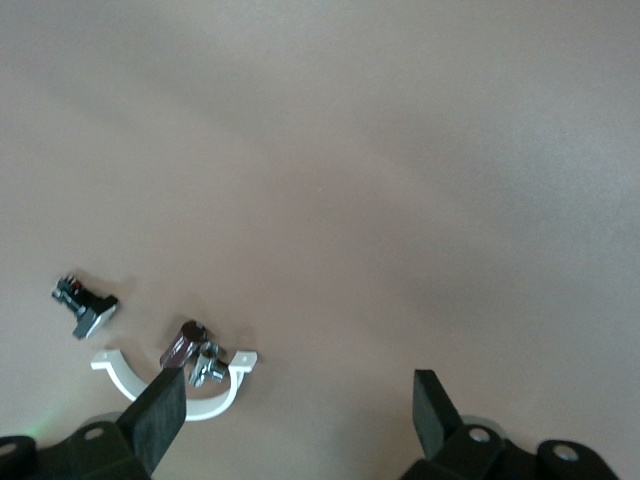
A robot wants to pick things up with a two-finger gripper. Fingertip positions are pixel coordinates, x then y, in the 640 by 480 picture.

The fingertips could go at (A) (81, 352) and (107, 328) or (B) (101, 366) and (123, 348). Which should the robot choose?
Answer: B

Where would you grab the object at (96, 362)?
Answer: [[106, 374], [136, 354]]

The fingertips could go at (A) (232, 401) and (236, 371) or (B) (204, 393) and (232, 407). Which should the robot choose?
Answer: B

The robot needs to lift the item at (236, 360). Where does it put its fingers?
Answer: [[222, 382], [244, 394]]

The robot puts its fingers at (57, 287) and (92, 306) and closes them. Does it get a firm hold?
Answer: No

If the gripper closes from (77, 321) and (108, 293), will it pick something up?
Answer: Yes

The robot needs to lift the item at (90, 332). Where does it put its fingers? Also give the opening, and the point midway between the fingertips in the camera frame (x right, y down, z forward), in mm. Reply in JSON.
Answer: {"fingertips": [[84, 277], [91, 340]], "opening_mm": 90, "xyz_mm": [-264, 74, 433]}

